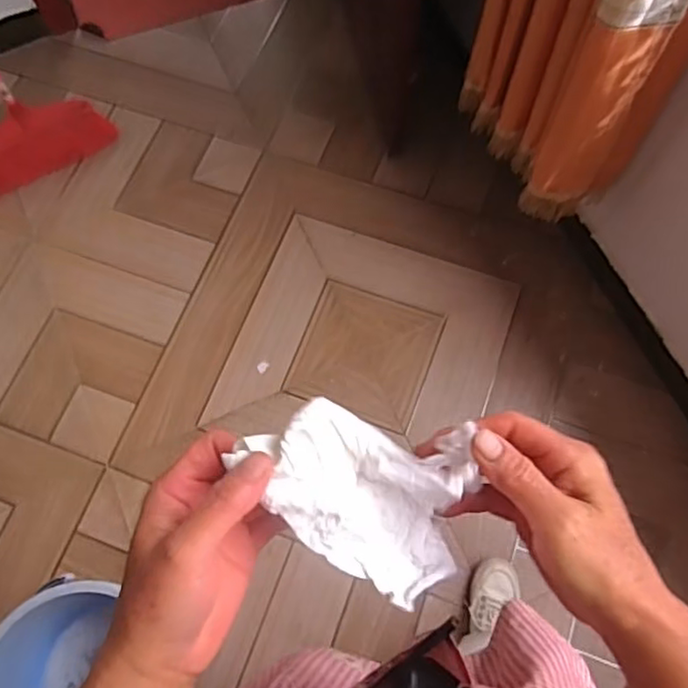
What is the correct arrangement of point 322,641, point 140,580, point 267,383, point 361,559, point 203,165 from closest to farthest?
1. point 140,580
2. point 361,559
3. point 322,641
4. point 267,383
5. point 203,165

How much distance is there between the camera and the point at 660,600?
31.4cm

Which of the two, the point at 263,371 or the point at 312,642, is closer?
the point at 312,642

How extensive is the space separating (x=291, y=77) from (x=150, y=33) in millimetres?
419

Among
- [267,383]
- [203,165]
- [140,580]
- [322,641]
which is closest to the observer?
[140,580]

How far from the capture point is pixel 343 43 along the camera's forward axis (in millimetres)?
1726

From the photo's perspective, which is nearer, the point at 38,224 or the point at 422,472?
the point at 422,472

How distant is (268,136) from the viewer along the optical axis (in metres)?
1.648

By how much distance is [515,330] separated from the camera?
4.780ft

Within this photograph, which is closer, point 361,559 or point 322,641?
point 361,559

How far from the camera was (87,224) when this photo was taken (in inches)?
60.84

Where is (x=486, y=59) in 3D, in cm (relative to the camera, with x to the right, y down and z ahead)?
(27.1, -54.1, 123.0)

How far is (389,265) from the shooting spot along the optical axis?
4.945ft

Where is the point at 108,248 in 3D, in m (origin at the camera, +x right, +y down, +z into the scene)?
(-0.558, -0.227, 1.528)

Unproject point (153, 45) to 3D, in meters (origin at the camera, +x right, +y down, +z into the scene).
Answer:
(-0.525, -0.824, 1.782)

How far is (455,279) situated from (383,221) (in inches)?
8.83

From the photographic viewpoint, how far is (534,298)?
57.96 inches

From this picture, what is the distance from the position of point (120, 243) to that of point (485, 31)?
926mm

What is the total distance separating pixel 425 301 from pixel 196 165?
0.668m

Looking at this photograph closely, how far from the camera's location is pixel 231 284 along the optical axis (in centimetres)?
150.3

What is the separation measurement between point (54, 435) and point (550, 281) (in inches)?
45.03

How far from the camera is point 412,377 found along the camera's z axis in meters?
1.426

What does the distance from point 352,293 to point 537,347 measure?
43.5 cm
